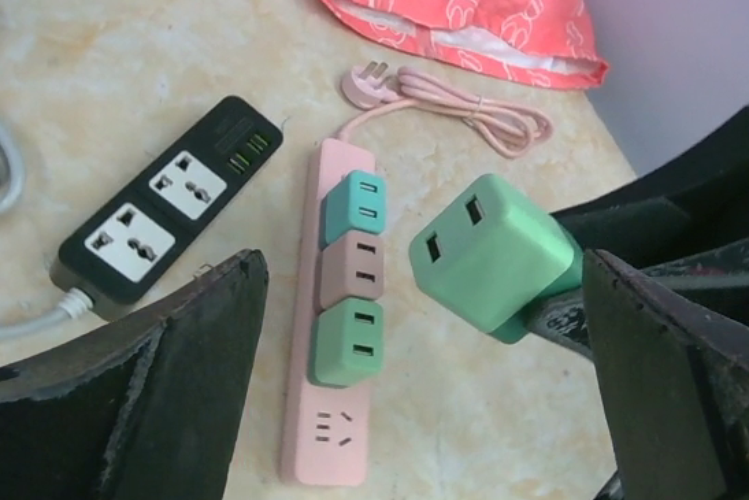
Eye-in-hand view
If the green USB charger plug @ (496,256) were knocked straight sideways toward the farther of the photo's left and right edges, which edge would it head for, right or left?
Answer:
left
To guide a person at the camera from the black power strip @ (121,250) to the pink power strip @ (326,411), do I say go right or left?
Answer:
right
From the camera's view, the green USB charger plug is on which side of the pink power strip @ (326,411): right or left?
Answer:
right
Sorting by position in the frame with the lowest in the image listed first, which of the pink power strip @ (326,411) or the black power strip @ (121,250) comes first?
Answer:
the pink power strip
